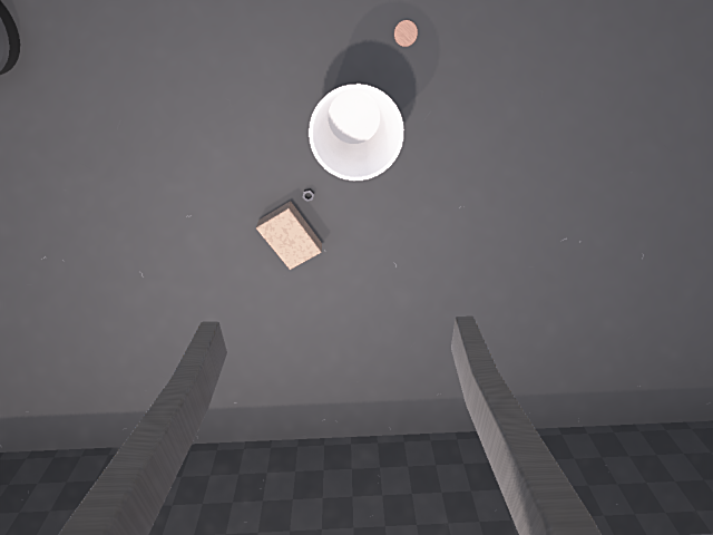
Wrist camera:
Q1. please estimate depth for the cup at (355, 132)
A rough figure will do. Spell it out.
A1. nineteen inches

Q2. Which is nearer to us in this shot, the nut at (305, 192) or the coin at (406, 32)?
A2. the coin

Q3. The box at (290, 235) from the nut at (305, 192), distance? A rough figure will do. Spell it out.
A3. two inches

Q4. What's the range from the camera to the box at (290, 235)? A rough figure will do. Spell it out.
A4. twenty-one inches

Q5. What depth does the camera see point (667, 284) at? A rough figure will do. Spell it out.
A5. twenty-four inches

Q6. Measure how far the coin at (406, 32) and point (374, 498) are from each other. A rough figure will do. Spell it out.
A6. twenty-six inches

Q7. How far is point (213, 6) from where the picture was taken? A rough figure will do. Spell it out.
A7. sixteen inches

